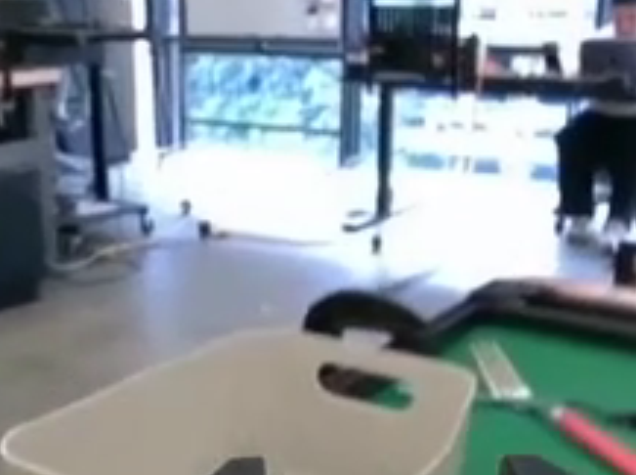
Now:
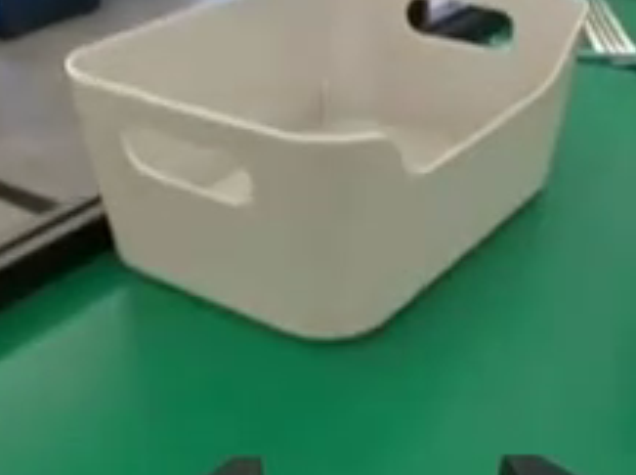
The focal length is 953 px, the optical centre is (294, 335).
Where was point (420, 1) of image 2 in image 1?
[329, 366]
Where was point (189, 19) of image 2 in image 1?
[115, 395]
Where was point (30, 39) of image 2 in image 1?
out of view
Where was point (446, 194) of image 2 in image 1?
out of view
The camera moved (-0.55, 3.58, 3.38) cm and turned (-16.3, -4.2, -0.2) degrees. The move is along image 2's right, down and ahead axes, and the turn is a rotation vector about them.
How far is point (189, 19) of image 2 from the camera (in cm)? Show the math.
Match in image 1: (115, 395)
Lens distortion: small
Without the rotation = (115, 395) rotated by (16.3, 4.2, 0.2) degrees = (184, 120)
Disparity in y = 120 − 19 = 101 px
Pixels from centre = 120 − 335 = -215 px
Depth = (focal length × move down − pixels from centre × move ahead) / disparity = (953 × 3.58 − (-215) × 3.38) / 101 = (3411.74 − (-726.7)) / 101 = 4138.44 / 101 = 41.0 cm
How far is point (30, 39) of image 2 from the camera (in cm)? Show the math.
Match in image 1: out of view, so can't triangulate
Depth ≈ 335.1 cm
